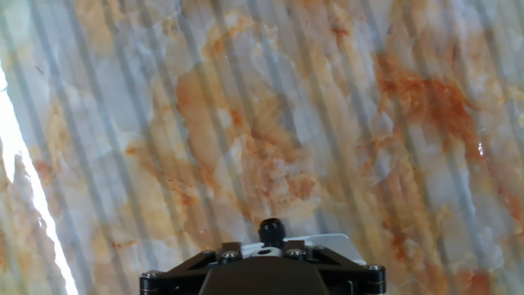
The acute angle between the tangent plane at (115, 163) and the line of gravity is 90°.
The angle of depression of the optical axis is 87°.
